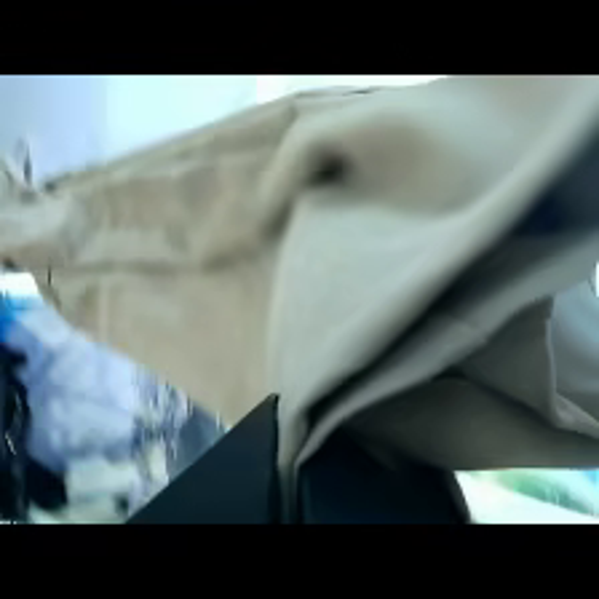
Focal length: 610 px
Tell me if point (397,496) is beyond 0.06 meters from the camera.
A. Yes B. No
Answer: A
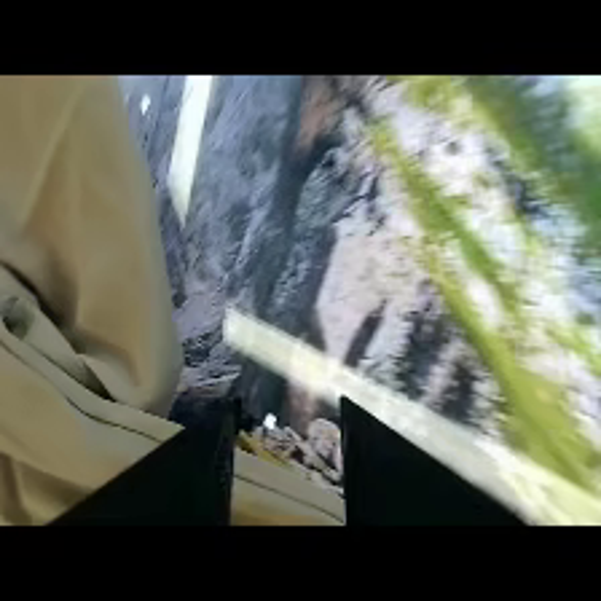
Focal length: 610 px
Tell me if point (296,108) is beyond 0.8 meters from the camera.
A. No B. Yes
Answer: A
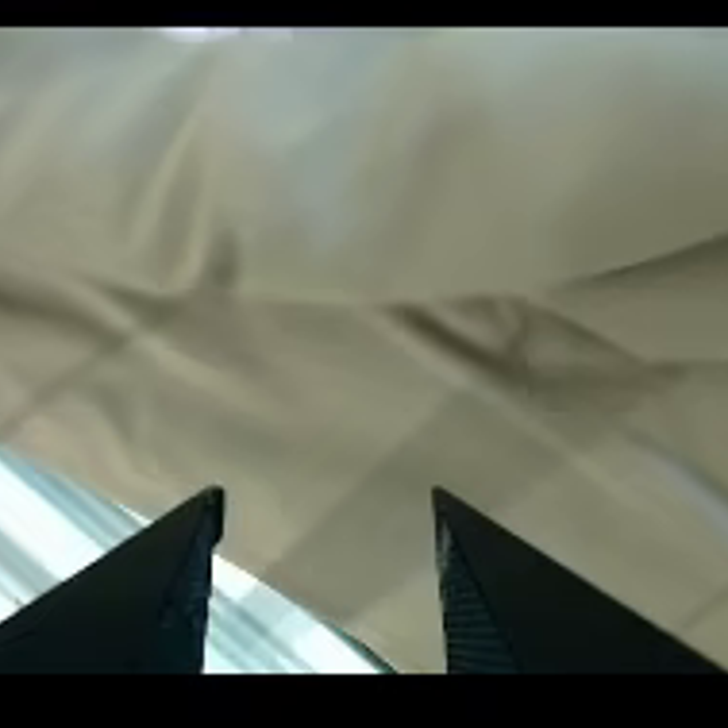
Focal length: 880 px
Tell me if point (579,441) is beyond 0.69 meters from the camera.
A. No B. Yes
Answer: A
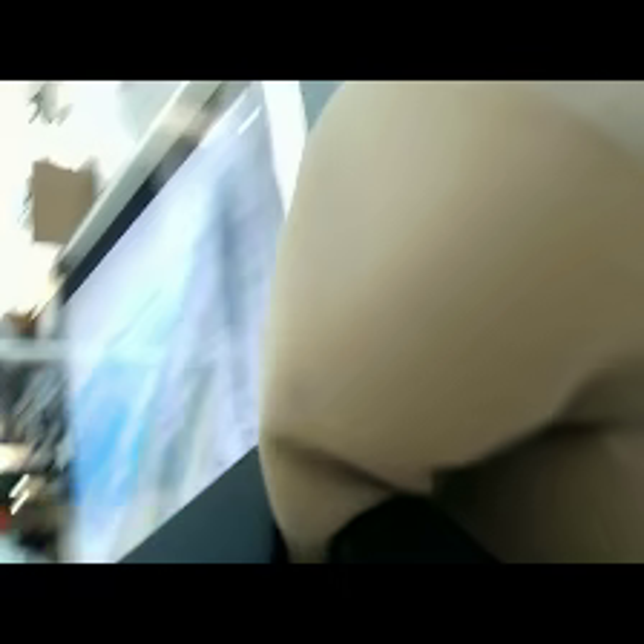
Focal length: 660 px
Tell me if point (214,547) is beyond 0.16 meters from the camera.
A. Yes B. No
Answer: B
